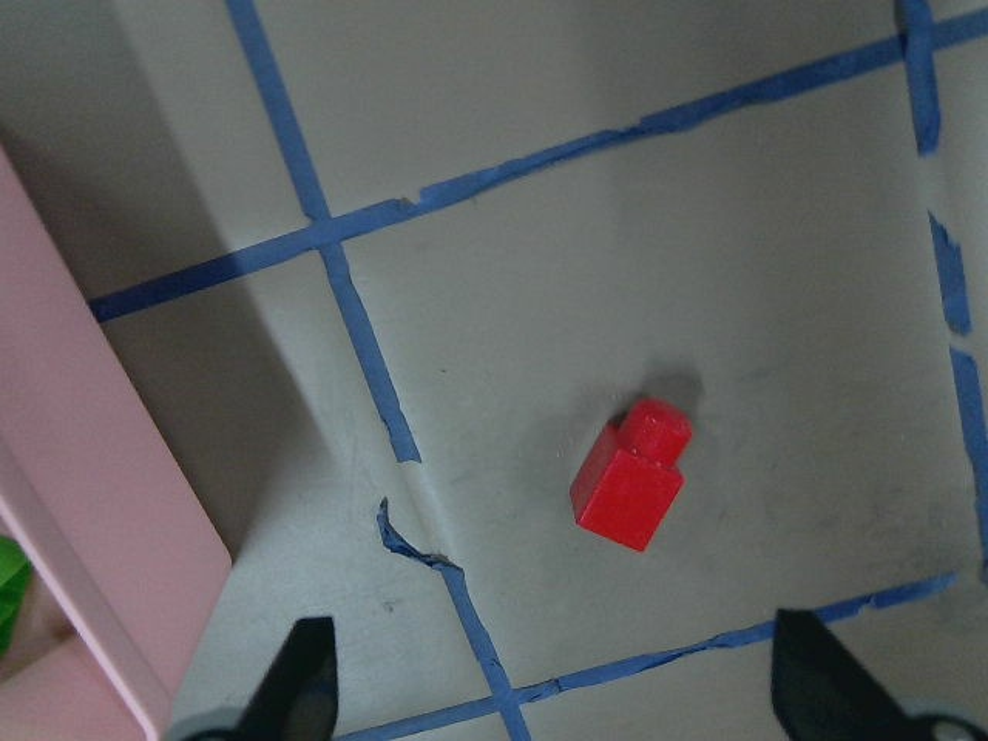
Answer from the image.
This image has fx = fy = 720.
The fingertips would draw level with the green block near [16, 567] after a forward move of 15 centimeters.
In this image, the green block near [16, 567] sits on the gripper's left.
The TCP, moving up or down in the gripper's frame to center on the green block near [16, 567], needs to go 4 centimeters down.
